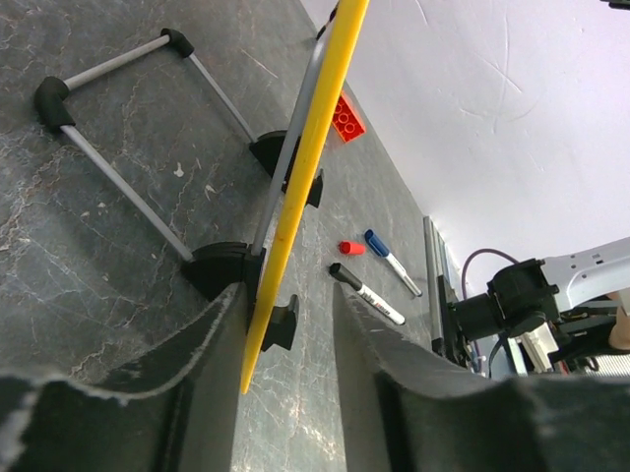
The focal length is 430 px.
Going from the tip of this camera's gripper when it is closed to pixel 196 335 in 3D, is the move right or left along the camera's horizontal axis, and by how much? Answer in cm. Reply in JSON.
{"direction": "left", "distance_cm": 1.8}

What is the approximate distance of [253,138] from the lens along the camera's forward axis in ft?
1.093

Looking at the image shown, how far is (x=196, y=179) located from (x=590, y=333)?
1.694m

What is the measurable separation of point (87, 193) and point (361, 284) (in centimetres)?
26.2

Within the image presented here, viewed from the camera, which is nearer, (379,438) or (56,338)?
(379,438)

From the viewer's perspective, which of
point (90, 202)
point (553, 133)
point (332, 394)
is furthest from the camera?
point (553, 133)

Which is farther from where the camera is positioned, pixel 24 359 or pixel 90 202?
pixel 90 202

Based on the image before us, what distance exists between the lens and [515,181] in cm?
86.1

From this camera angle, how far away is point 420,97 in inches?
31.67

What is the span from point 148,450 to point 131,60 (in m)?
0.241

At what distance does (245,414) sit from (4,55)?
195 millimetres

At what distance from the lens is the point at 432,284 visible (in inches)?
26.94

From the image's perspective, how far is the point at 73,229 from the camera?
0.552 ft

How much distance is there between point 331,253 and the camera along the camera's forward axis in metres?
0.388

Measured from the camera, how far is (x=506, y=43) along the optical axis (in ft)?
2.438

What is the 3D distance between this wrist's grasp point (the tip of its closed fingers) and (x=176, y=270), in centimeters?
8.6

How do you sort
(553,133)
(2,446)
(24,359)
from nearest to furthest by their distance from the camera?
1. (2,446)
2. (24,359)
3. (553,133)

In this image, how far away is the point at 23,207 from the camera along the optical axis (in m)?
0.153

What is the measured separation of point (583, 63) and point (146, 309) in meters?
0.836

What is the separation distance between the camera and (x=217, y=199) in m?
0.266

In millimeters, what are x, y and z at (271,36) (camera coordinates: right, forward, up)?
(-52, 497, 234)

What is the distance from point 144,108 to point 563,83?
0.770 m

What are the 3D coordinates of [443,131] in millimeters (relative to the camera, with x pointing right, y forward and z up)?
(245, 830, 201)

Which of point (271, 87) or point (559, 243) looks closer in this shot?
point (271, 87)

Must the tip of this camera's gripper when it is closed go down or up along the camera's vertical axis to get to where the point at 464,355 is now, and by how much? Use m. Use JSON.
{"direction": "down", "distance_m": 0.150}

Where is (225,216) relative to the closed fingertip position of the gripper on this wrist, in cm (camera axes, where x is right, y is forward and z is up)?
(-4.7, 11.7, 3.1)

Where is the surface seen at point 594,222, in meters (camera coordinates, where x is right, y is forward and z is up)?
(0.561, 0.879, 0.027)
